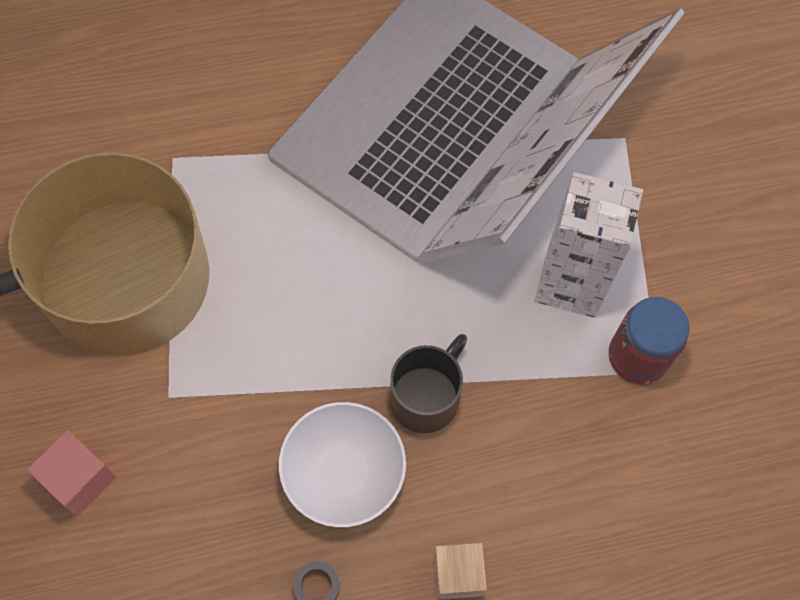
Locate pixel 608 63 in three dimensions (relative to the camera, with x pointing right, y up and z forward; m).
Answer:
(0.237, 0.268, 1.297)

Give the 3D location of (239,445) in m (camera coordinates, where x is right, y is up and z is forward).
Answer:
(-0.177, -0.160, 1.259)

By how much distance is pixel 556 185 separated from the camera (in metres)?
1.378

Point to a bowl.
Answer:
(342, 464)

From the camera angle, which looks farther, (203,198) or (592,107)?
(203,198)

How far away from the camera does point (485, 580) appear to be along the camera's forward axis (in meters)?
1.163

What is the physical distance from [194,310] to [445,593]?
1.388 feet

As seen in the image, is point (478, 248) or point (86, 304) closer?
point (478, 248)

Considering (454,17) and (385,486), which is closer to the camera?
(385,486)

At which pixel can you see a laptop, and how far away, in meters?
(455, 123), 1.393 meters

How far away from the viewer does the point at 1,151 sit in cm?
138.7

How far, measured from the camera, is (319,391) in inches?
50.50

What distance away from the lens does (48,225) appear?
1.304m

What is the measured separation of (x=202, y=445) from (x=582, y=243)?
1.537ft

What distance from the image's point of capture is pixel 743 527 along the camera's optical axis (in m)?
1.234

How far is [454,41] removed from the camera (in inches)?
56.53

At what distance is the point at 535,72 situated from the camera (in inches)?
55.91

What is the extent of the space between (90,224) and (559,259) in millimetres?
554

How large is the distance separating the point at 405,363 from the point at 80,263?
1.317 feet
